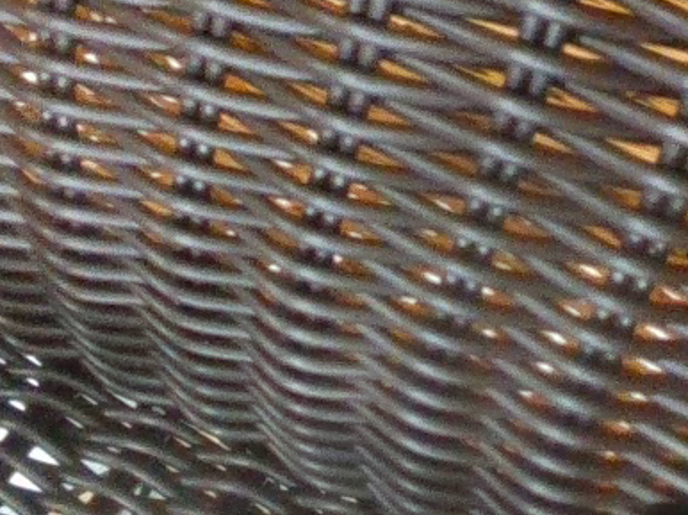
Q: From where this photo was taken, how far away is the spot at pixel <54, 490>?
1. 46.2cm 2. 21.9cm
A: 2. 21.9cm
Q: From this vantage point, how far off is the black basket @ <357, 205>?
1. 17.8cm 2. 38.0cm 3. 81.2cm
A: 1. 17.8cm
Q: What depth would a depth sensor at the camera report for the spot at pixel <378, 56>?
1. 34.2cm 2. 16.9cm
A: 2. 16.9cm
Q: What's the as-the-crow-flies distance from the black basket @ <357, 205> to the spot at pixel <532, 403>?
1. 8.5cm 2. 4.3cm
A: 2. 4.3cm
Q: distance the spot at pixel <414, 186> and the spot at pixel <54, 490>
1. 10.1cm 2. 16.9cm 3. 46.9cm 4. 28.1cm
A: 1. 10.1cm
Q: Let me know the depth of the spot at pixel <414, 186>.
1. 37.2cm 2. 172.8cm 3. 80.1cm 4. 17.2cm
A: 4. 17.2cm
